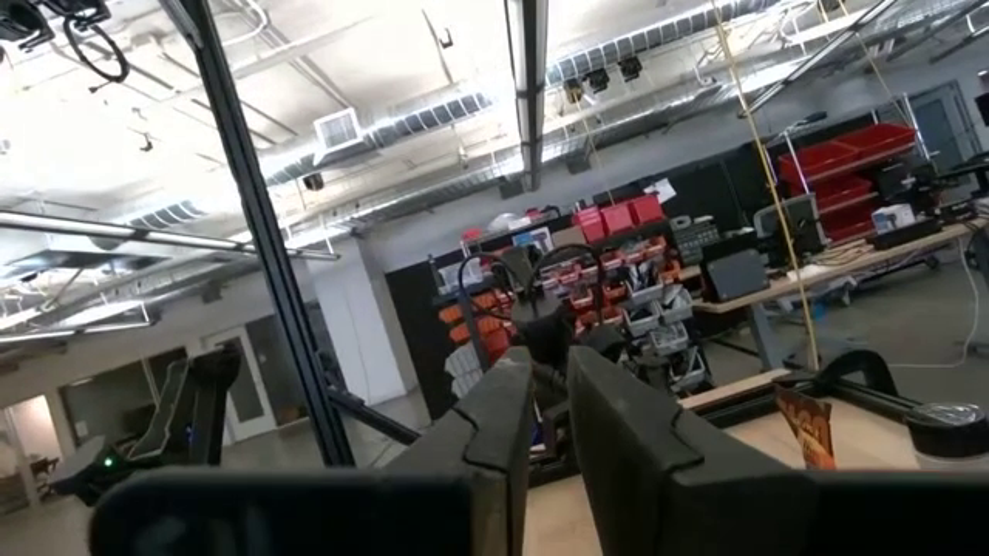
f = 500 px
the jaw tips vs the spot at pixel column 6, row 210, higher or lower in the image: Lower.
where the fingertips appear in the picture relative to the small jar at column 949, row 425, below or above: Above.
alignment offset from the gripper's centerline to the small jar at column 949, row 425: Right by 29.4cm, down by 15.3cm.
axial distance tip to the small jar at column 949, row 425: 18.3cm.
